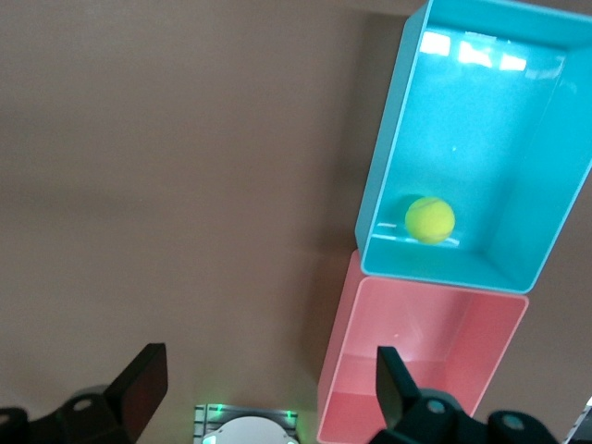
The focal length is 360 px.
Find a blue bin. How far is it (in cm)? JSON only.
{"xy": [486, 131], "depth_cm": 49.6}
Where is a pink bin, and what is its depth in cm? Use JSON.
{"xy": [450, 333], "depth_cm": 62.8}
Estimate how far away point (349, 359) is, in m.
0.640
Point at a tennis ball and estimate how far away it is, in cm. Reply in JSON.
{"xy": [430, 216], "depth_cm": 47.7}
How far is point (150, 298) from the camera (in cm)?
57.3
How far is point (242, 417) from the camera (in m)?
0.674
